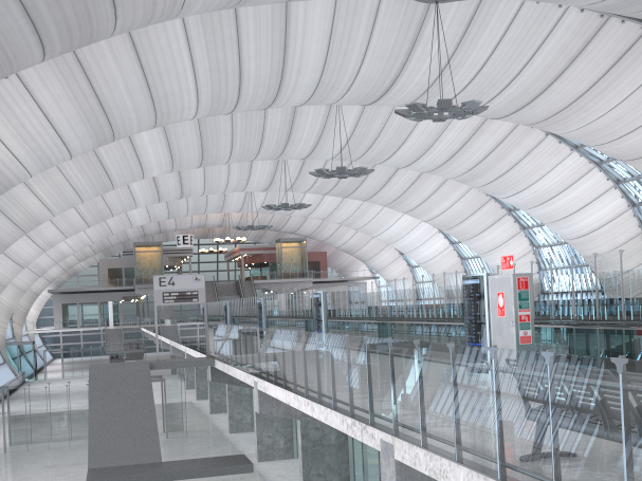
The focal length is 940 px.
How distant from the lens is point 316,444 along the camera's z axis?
30038mm

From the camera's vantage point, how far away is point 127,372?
2710 centimetres

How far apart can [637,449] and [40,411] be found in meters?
45.1

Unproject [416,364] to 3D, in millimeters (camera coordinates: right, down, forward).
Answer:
(940, 1223, 9183)

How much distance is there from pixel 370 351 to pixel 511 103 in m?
39.9

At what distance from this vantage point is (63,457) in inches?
1727

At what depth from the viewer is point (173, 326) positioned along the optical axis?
45994 millimetres

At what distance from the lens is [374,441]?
10825mm

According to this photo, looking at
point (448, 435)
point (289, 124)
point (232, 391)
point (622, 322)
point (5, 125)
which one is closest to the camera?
point (448, 435)

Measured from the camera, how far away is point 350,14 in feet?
134

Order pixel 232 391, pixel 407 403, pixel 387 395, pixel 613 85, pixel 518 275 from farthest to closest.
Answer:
pixel 232 391 → pixel 613 85 → pixel 518 275 → pixel 387 395 → pixel 407 403

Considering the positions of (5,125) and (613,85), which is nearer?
(5,125)

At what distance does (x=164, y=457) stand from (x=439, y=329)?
907 inches

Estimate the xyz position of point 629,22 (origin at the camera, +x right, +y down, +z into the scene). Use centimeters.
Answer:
(1420, -1003, 4269)

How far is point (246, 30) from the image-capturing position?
40.5m

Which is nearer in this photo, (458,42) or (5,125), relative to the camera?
(5,125)

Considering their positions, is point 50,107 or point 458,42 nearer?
point 50,107

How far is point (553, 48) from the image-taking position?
44034mm

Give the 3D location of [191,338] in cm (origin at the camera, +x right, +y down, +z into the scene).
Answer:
(-484, 373, 3583)

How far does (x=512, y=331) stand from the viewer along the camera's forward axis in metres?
15.2

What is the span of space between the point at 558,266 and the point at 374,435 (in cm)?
990

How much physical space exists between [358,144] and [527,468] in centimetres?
5834

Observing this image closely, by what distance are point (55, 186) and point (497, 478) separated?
5498 centimetres
